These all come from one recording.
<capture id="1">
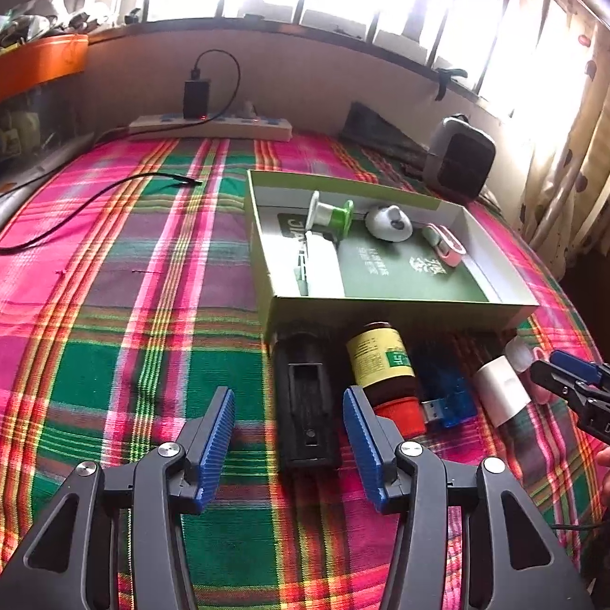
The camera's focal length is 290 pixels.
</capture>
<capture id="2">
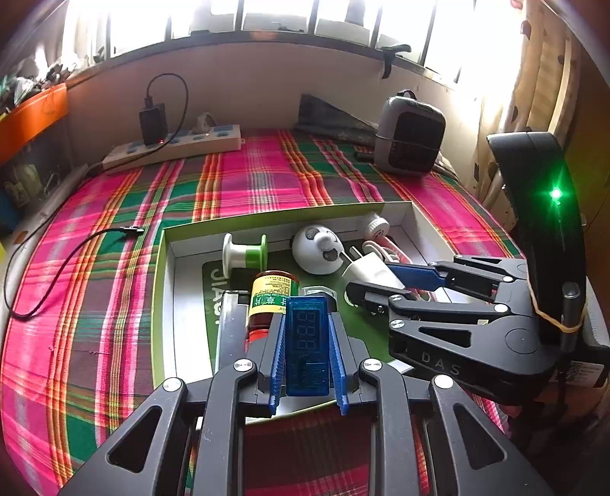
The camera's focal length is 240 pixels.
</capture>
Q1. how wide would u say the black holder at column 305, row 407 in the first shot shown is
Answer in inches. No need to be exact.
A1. About 1 inch.

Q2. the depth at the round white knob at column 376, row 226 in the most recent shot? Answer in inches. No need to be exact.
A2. Roughly 8 inches from the viewpoint.

